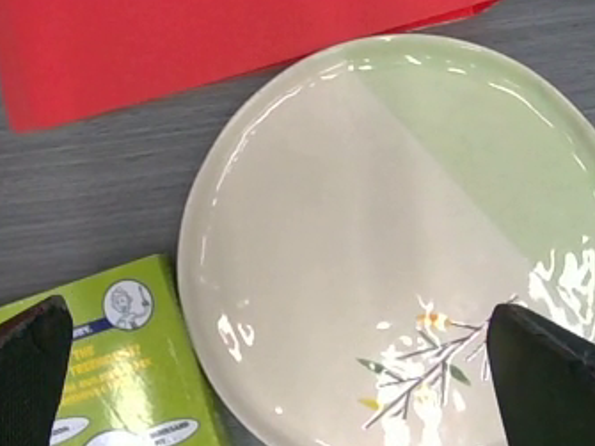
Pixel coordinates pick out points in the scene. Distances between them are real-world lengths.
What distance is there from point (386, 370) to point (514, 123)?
0.130m

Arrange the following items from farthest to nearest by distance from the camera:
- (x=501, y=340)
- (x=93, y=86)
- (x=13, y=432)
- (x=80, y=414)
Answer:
1. (x=93, y=86)
2. (x=80, y=414)
3. (x=501, y=340)
4. (x=13, y=432)

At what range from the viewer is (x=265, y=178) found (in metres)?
0.332

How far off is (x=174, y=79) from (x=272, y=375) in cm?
15.0

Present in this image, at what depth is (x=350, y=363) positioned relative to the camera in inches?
12.75

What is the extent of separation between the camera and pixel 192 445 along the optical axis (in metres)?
0.310

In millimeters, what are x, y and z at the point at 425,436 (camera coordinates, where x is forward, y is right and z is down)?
(320, 59, 98)

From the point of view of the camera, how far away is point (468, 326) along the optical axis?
0.322 m

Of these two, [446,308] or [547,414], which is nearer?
[547,414]

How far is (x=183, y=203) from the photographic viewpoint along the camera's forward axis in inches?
13.40

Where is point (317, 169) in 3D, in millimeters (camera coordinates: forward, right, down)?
(331, 9, -25)

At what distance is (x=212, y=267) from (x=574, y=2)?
21.4 cm

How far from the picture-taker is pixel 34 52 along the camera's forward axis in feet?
1.141

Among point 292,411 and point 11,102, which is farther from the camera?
point 11,102

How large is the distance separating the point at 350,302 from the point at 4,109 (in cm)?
19.7

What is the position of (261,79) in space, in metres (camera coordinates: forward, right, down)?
(0.341, -0.017, -0.070)

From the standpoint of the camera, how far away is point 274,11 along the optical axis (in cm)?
33.6

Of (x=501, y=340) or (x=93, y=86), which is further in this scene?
(x=93, y=86)

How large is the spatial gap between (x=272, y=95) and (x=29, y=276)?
0.488 ft

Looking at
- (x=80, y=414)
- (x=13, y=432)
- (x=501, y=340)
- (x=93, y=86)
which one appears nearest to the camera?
(x=13, y=432)

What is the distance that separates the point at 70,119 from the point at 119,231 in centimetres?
6.1

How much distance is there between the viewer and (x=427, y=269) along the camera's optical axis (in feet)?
1.068

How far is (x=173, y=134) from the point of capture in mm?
343
